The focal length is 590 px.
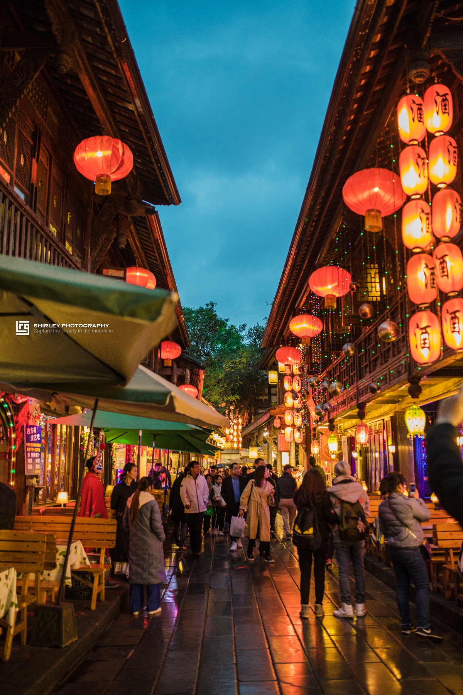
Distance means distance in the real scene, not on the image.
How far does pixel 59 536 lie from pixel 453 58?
31.9 feet

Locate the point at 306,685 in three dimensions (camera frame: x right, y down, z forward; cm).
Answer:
(64, 288, 502)

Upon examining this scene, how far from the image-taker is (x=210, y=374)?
4647 cm

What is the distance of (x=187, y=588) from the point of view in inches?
375

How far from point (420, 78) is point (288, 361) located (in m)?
16.5

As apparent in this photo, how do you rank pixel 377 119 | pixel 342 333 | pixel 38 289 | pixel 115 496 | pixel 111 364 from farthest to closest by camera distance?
pixel 342 333 > pixel 377 119 > pixel 115 496 > pixel 111 364 > pixel 38 289

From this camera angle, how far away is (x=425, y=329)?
9672mm

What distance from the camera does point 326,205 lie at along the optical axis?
48.2 ft

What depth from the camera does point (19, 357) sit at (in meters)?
4.39

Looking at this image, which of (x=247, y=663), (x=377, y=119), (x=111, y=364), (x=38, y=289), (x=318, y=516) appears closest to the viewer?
(x=38, y=289)

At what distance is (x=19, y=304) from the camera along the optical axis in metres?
3.64

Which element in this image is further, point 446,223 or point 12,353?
point 446,223

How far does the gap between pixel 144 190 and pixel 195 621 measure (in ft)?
30.7

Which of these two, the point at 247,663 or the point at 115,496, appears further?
the point at 115,496

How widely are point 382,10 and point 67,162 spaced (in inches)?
272

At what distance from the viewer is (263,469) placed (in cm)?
1173

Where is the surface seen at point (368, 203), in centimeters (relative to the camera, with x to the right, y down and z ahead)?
(242, -254, 1041)

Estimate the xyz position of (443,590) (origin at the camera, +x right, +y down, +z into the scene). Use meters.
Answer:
(2.88, 3.29, 7.98)

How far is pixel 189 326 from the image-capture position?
2277 inches

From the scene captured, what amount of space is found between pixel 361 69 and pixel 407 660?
8.41 meters

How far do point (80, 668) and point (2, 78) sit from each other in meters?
8.08

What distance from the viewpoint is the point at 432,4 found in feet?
29.2

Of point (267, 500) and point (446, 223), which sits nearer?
point (446, 223)
